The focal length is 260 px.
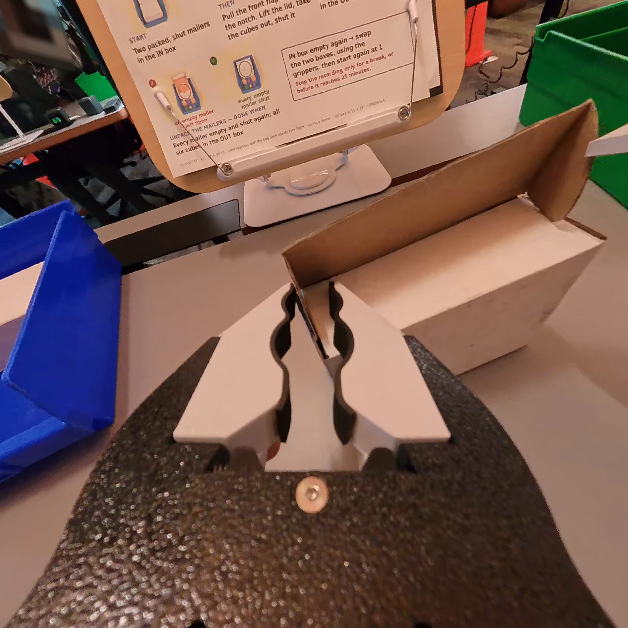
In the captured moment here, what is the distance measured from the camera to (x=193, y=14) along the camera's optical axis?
0.776 ft

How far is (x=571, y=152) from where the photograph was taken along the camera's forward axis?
12.5 cm

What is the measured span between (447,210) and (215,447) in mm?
148

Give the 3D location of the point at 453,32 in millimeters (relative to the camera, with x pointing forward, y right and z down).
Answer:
(259, 137, -277)

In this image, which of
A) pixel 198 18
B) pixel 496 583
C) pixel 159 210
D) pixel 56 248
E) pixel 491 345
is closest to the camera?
pixel 496 583

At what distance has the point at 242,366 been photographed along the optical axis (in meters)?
0.08

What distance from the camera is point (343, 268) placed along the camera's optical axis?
150 millimetres

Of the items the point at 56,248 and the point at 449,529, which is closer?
the point at 449,529

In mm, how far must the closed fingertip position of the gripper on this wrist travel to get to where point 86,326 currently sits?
261

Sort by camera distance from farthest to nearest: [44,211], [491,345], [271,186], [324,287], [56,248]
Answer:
[271,186]
[44,211]
[56,248]
[491,345]
[324,287]

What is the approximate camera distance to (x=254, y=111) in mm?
267

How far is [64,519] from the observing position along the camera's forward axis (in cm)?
20.9

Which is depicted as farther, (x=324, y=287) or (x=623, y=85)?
(x=623, y=85)

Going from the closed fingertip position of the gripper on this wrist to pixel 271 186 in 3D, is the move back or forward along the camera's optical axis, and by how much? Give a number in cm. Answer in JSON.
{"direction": "forward", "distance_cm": 29.1}

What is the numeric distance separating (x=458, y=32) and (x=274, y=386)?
38.2 cm

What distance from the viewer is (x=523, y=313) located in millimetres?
156

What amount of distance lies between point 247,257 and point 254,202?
0.420 feet

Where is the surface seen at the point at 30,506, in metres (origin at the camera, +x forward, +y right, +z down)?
(0.222, -0.239, 0.162)

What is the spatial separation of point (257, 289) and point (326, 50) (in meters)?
0.25

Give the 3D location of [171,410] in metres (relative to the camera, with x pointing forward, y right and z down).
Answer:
(0.070, -0.038, 0.026)

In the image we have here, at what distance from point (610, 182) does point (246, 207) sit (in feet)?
1.46

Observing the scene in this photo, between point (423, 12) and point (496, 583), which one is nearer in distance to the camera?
point (496, 583)

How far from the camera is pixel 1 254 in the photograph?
1.135 feet

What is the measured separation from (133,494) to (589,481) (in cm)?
23.5

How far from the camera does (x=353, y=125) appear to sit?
273 millimetres

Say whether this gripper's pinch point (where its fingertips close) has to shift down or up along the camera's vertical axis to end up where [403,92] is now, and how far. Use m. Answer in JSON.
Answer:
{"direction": "up", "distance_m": 0.211}

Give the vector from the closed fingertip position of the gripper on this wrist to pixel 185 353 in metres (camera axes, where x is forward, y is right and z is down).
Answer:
(0.130, -0.138, 0.056)
